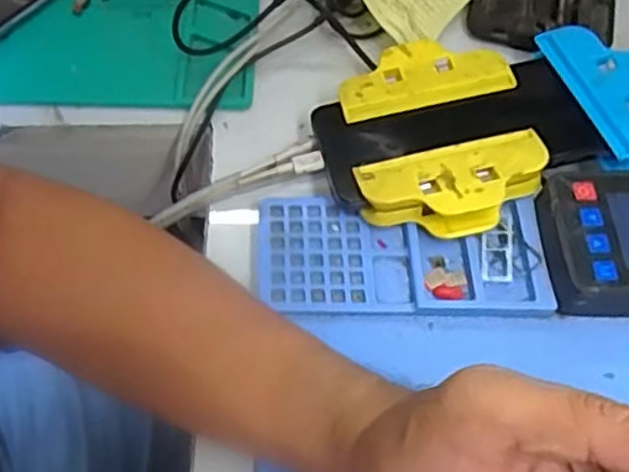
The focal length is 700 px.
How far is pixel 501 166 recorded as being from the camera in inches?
15.16

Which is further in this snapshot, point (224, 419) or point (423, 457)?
point (224, 419)

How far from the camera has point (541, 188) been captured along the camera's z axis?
0.399 metres

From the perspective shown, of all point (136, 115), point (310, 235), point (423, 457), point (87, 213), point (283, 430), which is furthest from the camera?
point (136, 115)

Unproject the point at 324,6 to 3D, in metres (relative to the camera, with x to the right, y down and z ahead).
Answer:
(0.005, -0.153, 0.469)

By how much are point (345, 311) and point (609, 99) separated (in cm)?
18.9

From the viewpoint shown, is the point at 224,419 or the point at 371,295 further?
the point at 371,295

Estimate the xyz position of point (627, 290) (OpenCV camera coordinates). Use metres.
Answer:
(0.148, 0.026, 0.367)

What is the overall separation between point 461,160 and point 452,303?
77mm

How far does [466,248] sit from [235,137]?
15.5cm

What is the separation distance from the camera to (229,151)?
434 millimetres

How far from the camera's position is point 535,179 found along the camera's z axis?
398 millimetres

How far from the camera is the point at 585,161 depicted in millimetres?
400

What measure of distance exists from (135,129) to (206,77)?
5.7 centimetres

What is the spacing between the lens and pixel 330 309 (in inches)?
14.71

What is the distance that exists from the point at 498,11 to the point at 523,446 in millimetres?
336

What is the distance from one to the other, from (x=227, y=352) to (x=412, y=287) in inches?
4.67

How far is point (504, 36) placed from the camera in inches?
18.66

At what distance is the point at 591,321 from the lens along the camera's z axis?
38.6cm

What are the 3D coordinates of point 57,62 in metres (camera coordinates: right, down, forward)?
(-0.179, -0.121, 0.465)

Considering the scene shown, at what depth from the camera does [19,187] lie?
0.345 meters

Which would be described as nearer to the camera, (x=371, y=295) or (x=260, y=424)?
(x=260, y=424)

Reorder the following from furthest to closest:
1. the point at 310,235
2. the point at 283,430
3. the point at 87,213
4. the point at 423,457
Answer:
1. the point at 310,235
2. the point at 87,213
3. the point at 283,430
4. the point at 423,457
